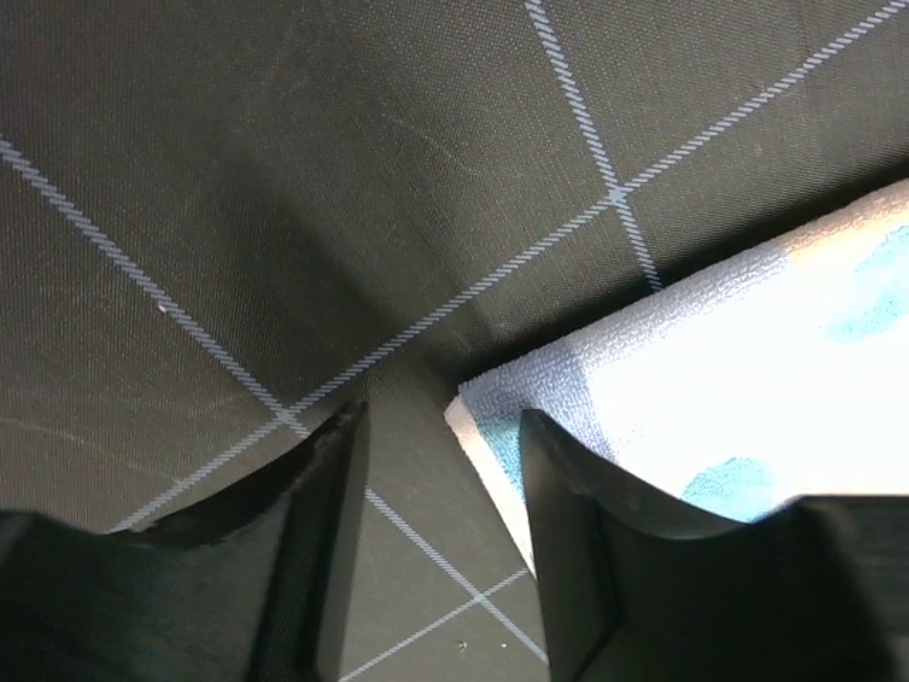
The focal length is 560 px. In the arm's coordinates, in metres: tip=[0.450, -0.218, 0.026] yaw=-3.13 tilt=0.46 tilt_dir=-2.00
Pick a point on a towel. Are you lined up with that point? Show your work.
Towel: at (746, 390)
Where the gripper would land: (436, 394)
Error right in the image ≈ 0.097 m
Error up in the image ≈ -0.007 m
Image right, in the arm's axes = (cos(yaw), sin(yaw)) = (cos(-3.13), sin(-3.13)) = (-1.000, -0.012)
Image up, in the arm's axes = (-sin(yaw), cos(yaw)) = (0.012, -1.000)
Move = error right · image right + error up · image up = 0.097 · (-1.000, -0.012) + (-0.007) · (0.012, -1.000) = (-0.097, 0.006) m
New position = tip + move = (0.450, -0.218) + (-0.097, 0.006) = (0.353, -0.212) m
Length of the move = √((-0.097)² + 0.006²) = 0.097 m
Lined up (within 0.02 m)? 0.097 ≥ 0.02, so no
